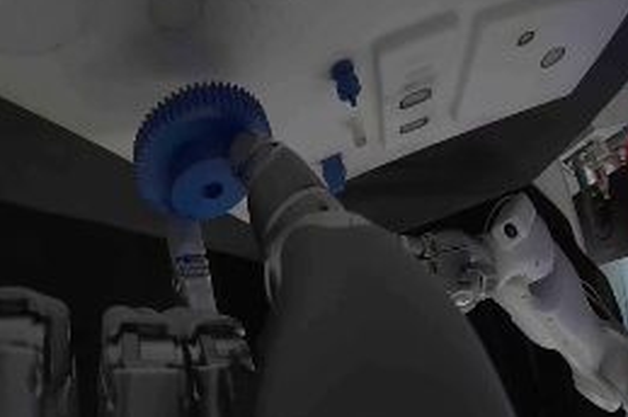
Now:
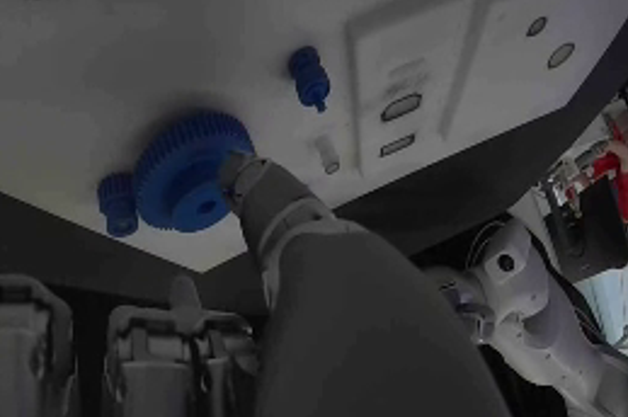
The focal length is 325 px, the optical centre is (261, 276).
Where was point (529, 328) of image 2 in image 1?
[534, 292]
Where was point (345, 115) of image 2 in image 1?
[371, 104]
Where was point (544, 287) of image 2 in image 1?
[549, 256]
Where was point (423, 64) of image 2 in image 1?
[430, 68]
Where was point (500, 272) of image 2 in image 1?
[506, 239]
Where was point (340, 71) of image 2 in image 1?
[368, 75]
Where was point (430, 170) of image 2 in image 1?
[445, 145]
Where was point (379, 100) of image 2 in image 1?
[398, 94]
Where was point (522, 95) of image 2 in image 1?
[522, 87]
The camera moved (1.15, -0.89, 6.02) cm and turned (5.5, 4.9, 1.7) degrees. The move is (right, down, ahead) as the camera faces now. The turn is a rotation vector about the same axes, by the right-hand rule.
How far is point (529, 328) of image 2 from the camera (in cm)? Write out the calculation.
In image 1: (534, 292)
Lens distortion: too large to triangulate
Depth by eye ≈ 29.9 cm
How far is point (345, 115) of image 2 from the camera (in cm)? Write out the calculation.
In image 1: (371, 104)
Lens distortion: too large to triangulate
Depth by eye ≈ 16.8 cm
